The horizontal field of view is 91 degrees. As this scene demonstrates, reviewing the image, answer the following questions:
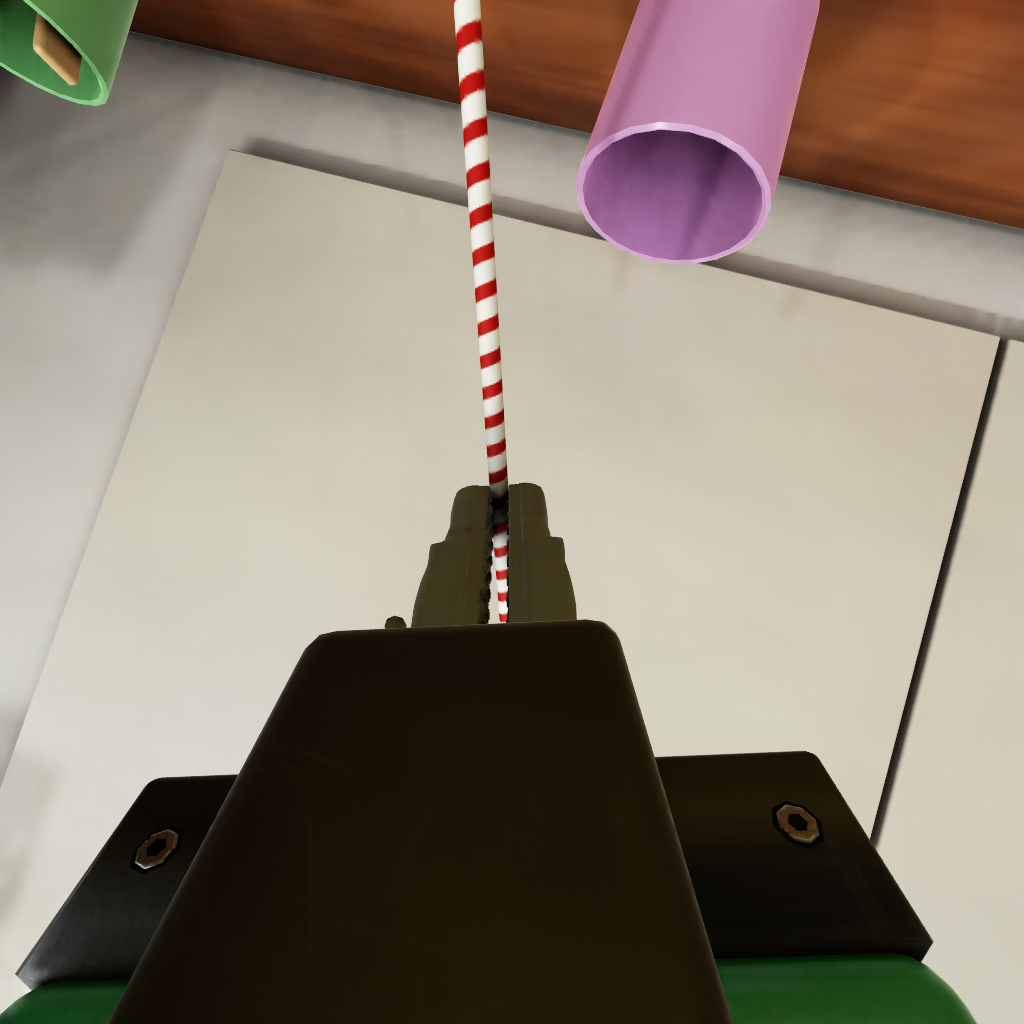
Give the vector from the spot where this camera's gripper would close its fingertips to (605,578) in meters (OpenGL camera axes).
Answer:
(0.057, -0.040, -0.121)

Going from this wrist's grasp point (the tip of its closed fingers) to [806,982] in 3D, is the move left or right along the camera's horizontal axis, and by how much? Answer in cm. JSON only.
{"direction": "right", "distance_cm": 2.8}

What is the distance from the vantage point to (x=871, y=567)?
10.98 inches

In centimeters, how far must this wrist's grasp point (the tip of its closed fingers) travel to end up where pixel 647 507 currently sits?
14.8

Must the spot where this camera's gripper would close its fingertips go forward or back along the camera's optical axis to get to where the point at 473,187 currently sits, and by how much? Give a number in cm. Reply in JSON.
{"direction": "back", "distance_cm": 4.2}

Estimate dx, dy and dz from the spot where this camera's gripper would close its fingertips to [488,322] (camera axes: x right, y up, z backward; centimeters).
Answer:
(-0.3, 5.1, 3.0)

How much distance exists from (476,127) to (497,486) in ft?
0.303

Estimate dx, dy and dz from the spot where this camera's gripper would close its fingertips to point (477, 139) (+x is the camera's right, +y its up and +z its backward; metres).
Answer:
(-0.005, 0.088, 0.047)

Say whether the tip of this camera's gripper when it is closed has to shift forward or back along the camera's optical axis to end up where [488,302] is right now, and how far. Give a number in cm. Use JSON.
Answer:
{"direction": "back", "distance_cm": 3.2}

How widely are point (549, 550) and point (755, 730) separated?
226 millimetres

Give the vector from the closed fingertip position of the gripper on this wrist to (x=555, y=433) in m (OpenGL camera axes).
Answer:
(0.030, 0.045, -0.131)

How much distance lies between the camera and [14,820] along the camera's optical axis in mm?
306

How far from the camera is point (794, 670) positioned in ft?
0.911

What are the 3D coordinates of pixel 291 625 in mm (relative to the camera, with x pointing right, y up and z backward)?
(-132, -68, -303)

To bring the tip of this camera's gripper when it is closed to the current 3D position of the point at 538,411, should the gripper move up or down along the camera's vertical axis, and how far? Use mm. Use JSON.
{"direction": "up", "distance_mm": 58}

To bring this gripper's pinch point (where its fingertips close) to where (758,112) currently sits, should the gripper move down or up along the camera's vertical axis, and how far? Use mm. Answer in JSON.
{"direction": "up", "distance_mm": 114}

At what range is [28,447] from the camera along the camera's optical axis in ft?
1.113

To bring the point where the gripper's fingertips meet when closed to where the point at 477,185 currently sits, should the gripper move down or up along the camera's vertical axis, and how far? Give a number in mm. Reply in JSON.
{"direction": "up", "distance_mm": 80}

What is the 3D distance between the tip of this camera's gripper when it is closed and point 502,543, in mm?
12
